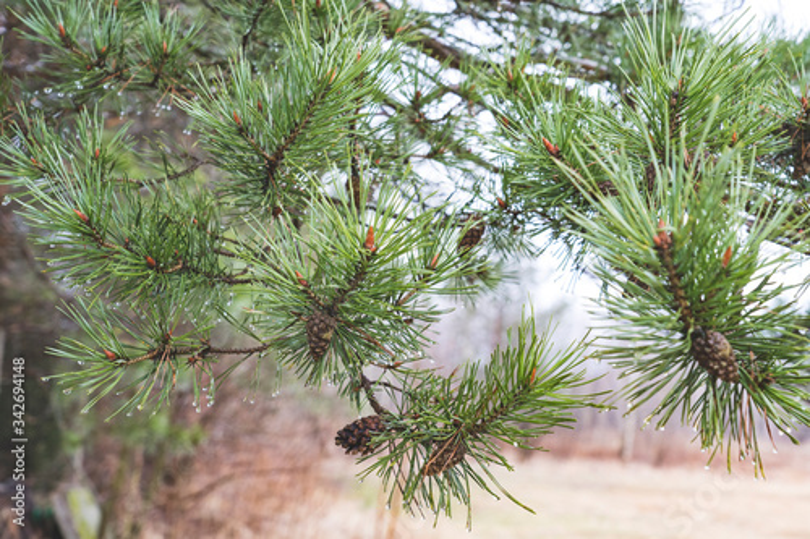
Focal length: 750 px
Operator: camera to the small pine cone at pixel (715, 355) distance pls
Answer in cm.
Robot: 45.1 cm.
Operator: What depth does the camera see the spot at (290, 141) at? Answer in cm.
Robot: Roughly 61.5 cm from the viewpoint.
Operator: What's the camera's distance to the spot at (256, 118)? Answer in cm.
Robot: I'd estimate 61.5 cm.
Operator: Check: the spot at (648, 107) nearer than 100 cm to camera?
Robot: Yes.
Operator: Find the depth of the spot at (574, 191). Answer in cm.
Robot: Its depth is about 62.2 cm.
